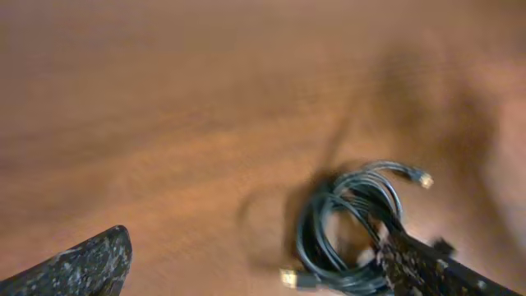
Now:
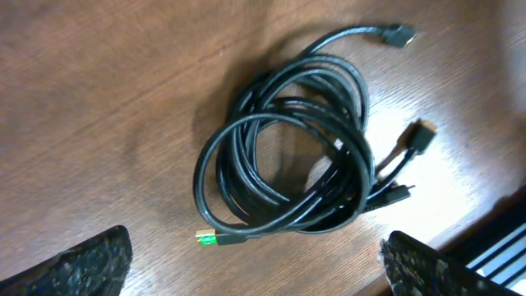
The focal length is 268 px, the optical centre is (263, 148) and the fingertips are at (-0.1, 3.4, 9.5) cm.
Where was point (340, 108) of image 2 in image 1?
[384, 207]
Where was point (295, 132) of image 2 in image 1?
[349, 224]
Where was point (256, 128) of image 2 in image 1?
[330, 206]
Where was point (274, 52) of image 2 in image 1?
[339, 170]
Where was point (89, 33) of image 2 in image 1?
[242, 140]
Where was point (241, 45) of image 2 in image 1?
[320, 163]
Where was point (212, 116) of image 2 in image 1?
[298, 199]
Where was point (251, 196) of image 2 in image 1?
[322, 258]
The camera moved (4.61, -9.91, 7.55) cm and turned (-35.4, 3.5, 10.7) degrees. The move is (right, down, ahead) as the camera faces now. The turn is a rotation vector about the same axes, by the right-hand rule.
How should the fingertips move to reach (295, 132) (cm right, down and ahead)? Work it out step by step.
Same point in image 1: (349, 224)
Lens distortion: small
Without the rotation = (349, 224) rotated by (35.4, -3.5, -10.7) degrees = (330, 37)
Parallax in y = 37 - 132 = -95 px
Pixels from centre = 37 - 148 = -111 px
Depth = (focal length * move down - pixels from centre * move ahead) / parallax = (268 * (-9.91) - (-111) * 7.55) / (-95) = (-2655.88 - (-838.05)) / (-95) = -1817.83 / (-95) = 19.1 cm
Right of the camera = (x - centre x) * depth / focal length = (295 - 263) * 19.1 / 268 = 2.3 cm
Down from the camera = (y - centre y) * depth / focal length = (132 - 148) * 19.1 / 268 = -1.1 cm
From the fingertips = (right, down, depth) - fingertips = (2.3, -1.1, 19.1) - (-0.1, 3.4, 9.5) = (2.4, -4.5, 9.6) cm
Would closing now pinch that exact spot? no
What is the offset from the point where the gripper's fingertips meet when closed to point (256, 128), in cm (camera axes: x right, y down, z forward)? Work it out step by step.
Same point in image 1: (330, 206)
Lens distortion: small
Without the rotation = (330, 206) rotated by (35.4, -3.5, -10.7) degrees = (310, 21)
Parallax in y = 21 - 128 = -107 px
Pixels from centre = 21 - 148 = -127 px
Depth = (focal length * move down - pixels from centre * move ahead) / parallax = (268 * (-9.91) - (-127) * 7.55) / (-107) = (-2655.88 - (-958.85)) / (-107) = -1697.03 / (-107) = 15.9 cm
Right of the camera = (x - centre x) * depth / focal length = (256 - 263) * 15.9 / 268 = -0.4 cm
Down from the camera = (y - centre y) * depth / focal length = (128 - 148) * 15.9 / 268 = -1.2 cm
From the fingertips = (right, down, depth) - fingertips = (-0.4, -1.2, 15.9) - (-0.1, 3.4, 9.5) = (-0.3, -4.6, 6.4) cm
Would closing now pinch that exact spot? no
